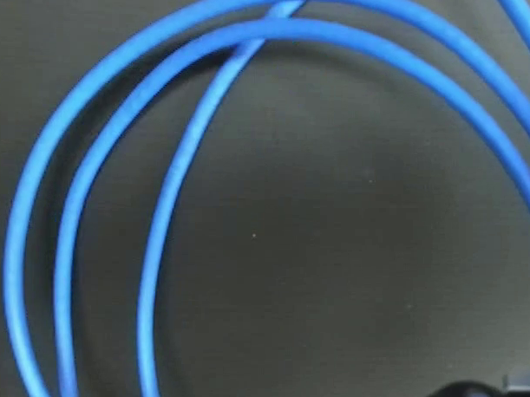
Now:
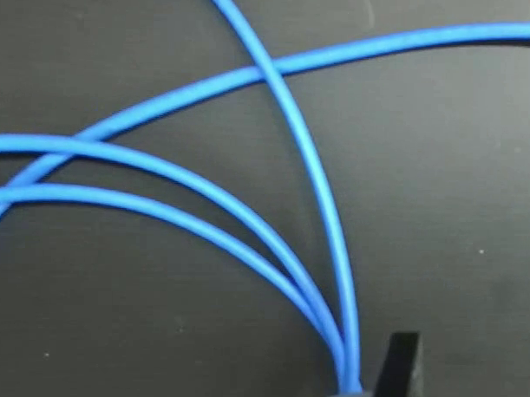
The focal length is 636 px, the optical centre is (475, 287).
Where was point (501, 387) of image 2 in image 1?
out of view
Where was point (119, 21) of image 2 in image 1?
out of view
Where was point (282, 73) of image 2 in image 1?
out of view
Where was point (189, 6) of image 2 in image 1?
out of view
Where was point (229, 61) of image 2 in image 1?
out of view
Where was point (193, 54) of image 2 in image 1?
out of view
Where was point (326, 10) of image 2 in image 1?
out of view
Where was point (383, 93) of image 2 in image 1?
out of view
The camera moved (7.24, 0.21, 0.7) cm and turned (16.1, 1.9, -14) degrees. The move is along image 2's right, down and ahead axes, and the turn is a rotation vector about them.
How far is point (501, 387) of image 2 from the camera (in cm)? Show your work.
Match in image 1: out of view, so can't triangulate
Estimated depth: about 28.0 cm
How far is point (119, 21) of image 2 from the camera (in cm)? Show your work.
Match in image 1: out of view, so can't triangulate
Estimated depth: about 23.4 cm
